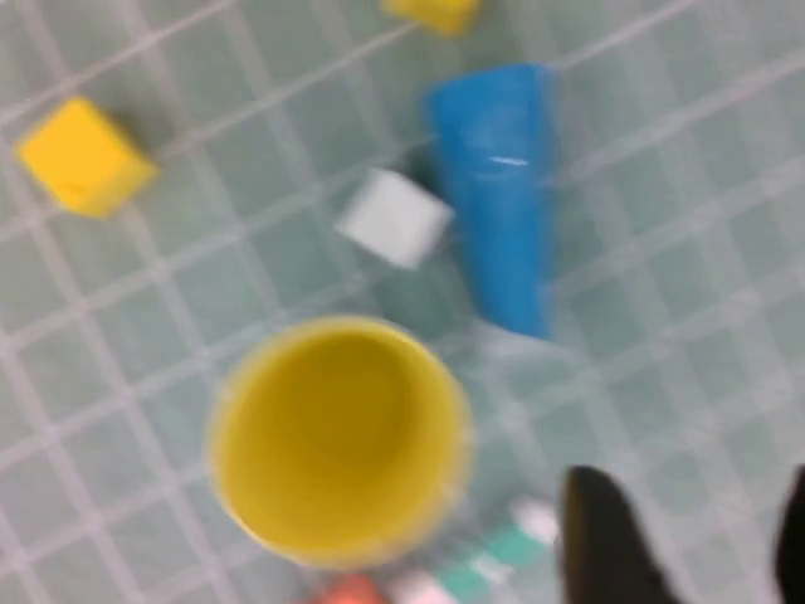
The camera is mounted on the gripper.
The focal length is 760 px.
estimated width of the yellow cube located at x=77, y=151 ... 49 millimetres
